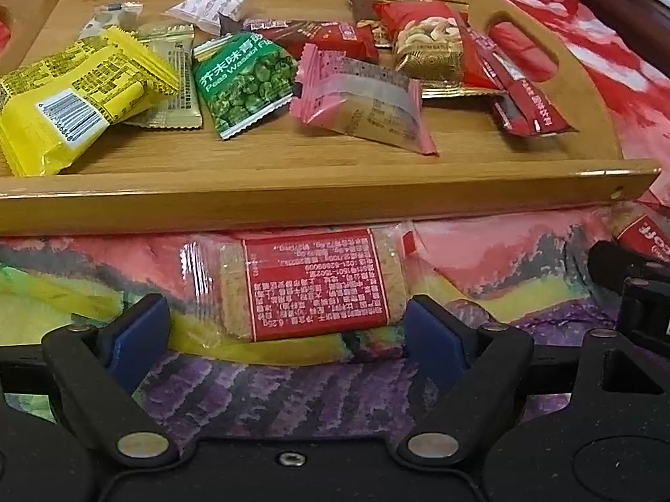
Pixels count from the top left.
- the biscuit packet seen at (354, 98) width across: 3.3 cm
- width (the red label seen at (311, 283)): 4.6 cm
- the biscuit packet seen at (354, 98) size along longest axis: 5.8 cm
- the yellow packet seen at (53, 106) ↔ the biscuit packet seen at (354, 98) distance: 12.9 cm
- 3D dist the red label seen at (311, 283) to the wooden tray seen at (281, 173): 4.0 cm
